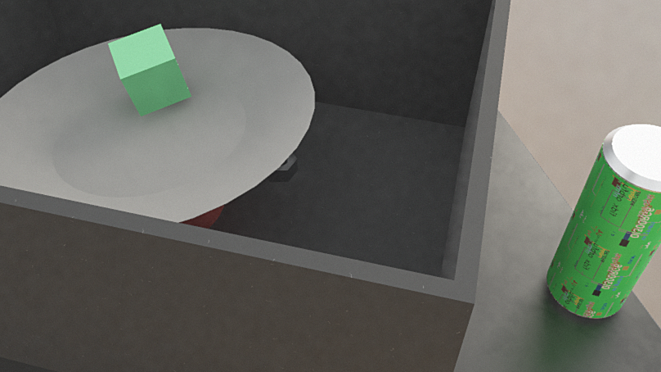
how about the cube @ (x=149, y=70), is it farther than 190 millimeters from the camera Yes.
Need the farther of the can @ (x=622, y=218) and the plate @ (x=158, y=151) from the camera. The plate.
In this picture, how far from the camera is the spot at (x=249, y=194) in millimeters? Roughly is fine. 508 millimeters.
